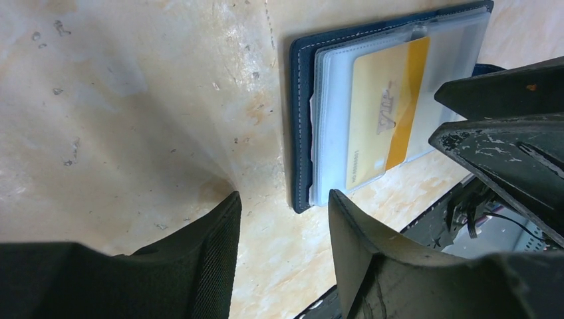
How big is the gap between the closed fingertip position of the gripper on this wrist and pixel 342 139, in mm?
43

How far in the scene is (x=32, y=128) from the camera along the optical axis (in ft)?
0.300

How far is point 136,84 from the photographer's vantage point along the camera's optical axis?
0.334 ft

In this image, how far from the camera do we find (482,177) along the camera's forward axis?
144mm

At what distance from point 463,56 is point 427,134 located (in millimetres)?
55

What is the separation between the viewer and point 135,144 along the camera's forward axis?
0.365 ft

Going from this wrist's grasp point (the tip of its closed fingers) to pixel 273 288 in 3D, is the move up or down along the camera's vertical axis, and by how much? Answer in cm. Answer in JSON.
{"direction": "down", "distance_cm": 7.7}

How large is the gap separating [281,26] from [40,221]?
12.1 centimetres

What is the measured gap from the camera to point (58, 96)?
9.1cm

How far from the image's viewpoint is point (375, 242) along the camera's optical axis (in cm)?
8.1

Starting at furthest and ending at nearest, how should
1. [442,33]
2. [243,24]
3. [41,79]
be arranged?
1. [442,33]
2. [243,24]
3. [41,79]

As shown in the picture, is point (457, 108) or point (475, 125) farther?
point (457, 108)

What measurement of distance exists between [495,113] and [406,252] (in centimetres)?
14.7

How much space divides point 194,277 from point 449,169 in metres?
0.288

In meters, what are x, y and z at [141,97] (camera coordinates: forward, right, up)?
(0.104, -0.053, 0.023)

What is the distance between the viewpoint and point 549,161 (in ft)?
0.412

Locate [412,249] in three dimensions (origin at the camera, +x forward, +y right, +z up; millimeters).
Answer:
(74, 33, -23)

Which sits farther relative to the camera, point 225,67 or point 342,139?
point 342,139

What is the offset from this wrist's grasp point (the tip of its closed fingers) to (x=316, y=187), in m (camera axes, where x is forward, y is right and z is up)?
(0.016, 0.017, 0.004)

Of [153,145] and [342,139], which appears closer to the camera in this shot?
[153,145]

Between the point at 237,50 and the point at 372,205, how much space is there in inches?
6.79

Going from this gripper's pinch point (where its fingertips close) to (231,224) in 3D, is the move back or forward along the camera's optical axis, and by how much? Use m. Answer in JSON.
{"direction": "back", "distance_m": 0.037}

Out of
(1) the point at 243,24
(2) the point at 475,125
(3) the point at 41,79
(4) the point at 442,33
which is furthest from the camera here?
(4) the point at 442,33

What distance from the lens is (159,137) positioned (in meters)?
0.115

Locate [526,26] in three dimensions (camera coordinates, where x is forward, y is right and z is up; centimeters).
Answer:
(23.3, 19.7, 10.9)

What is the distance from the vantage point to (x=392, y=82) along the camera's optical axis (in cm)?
15.6

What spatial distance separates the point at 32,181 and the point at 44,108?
27 millimetres
